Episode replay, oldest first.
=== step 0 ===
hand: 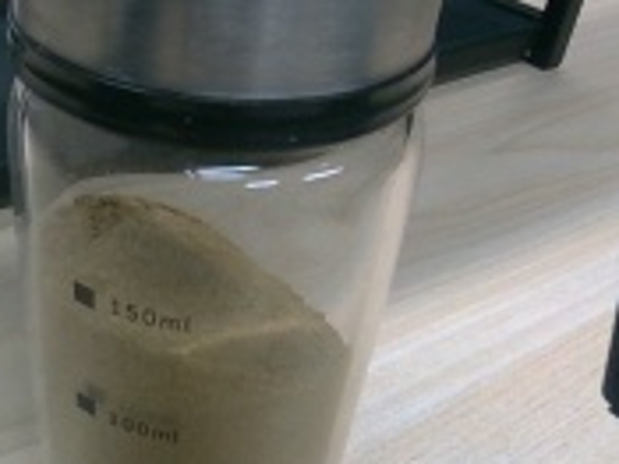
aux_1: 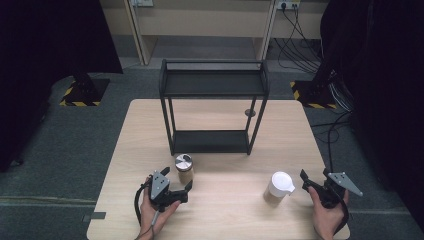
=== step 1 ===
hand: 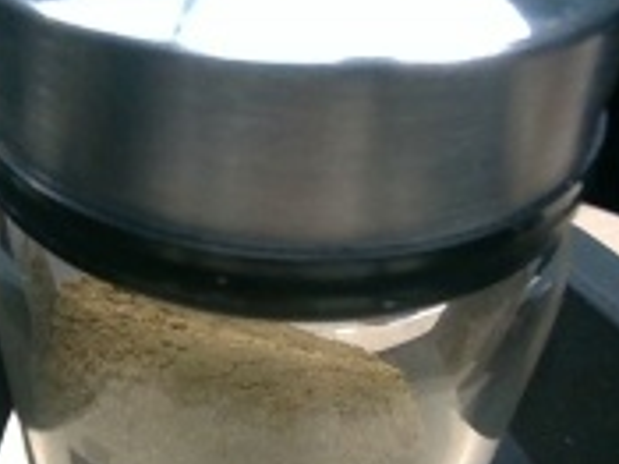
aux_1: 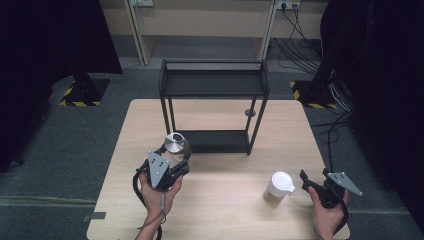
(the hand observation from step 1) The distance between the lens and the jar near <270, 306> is 60 millimeters.
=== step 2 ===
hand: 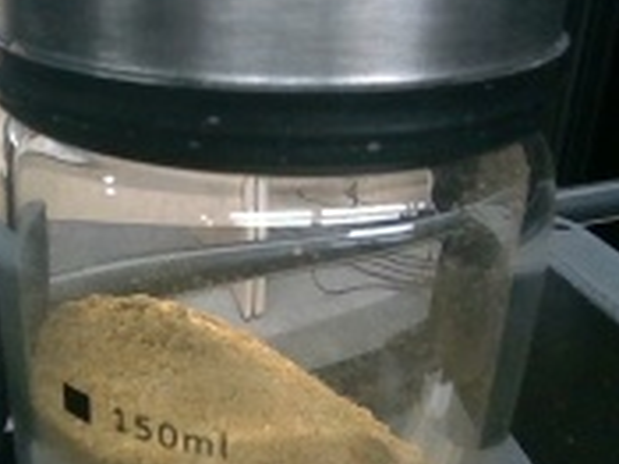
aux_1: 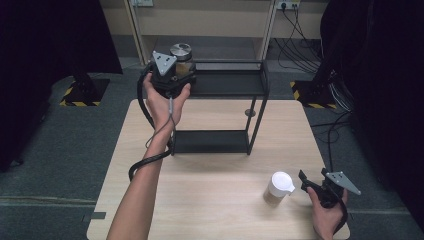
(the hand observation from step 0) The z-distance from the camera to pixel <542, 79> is 426 millimeters.
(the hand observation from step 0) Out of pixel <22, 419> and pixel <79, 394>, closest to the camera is pixel <79, 394>.
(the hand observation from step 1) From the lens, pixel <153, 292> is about 60 millimeters away.
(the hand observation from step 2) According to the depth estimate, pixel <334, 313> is 73 millimeters from the camera.
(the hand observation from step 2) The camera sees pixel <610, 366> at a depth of 84 millimeters.
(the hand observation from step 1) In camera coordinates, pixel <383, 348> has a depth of 65 millimeters.
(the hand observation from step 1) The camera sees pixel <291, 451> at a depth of 68 millimeters.
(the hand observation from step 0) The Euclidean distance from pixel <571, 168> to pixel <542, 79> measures 91 millimeters.
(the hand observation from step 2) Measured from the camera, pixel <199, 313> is 71 millimeters away.
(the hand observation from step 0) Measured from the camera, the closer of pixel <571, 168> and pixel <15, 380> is pixel <15, 380>.
